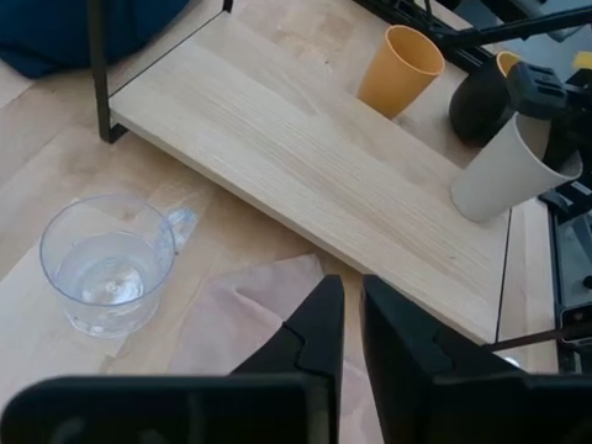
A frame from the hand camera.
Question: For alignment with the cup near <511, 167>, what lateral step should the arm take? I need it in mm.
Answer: Around 165 mm right.

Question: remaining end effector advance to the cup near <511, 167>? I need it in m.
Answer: 0.259 m ahead.

